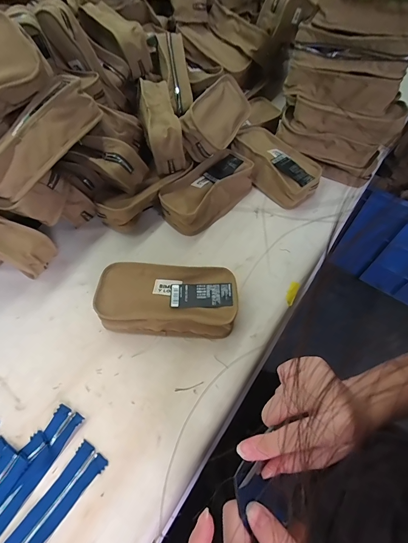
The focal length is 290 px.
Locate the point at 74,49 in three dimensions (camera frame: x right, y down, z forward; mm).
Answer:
(-221, -380, 500)

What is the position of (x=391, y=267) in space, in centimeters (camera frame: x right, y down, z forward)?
(73.5, -1.6, 115.0)

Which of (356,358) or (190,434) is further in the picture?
(356,358)

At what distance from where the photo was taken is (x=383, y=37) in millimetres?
451

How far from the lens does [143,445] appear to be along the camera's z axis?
344 millimetres

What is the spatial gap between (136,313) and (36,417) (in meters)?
0.172

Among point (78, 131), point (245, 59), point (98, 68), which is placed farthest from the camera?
point (245, 59)

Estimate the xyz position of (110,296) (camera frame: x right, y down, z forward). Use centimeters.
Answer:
(-12.4, 3.3, 38.9)

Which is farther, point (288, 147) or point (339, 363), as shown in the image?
point (339, 363)

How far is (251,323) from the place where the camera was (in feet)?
1.393

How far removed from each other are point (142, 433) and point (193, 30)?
82.2 cm

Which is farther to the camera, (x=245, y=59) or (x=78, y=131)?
(x=245, y=59)

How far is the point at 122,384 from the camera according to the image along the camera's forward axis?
0.382m

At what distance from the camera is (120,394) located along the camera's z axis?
0.375 m

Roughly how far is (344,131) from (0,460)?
0.695 m

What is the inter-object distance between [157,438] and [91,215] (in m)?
0.371

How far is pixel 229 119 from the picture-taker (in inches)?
21.66

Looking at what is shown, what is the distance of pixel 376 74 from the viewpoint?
473 mm

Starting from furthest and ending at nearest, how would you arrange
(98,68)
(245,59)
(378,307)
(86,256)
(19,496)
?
(378,307) > (245,59) > (98,68) > (86,256) > (19,496)

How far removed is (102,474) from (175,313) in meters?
0.196

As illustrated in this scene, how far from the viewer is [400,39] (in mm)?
435

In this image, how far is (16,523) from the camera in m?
0.306

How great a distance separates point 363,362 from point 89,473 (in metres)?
1.304
